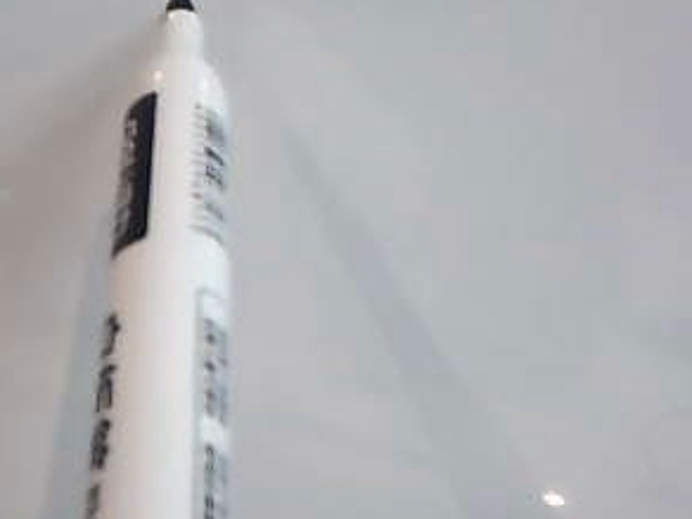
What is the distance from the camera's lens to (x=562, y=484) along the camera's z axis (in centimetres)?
20.1

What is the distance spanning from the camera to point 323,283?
0.194 meters

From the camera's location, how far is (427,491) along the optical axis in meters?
0.204

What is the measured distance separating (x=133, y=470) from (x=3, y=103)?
0.367 feet

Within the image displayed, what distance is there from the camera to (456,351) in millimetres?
196

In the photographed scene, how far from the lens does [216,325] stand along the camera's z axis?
0.116m

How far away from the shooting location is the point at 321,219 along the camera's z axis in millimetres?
190

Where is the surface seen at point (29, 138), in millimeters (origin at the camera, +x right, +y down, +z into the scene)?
(-58, -22, 193)

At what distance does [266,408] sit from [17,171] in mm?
64

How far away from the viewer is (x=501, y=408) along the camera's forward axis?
19.8 centimetres

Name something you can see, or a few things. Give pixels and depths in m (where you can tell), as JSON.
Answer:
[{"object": "whiteboard", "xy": [624, 67]}, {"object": "marker pen", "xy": [155, 401], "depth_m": 0.104}]

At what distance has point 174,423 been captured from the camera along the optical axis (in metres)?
0.103

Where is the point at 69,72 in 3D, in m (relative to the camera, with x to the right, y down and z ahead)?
(-0.049, -0.033, 0.188)

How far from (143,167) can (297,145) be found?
0.209ft
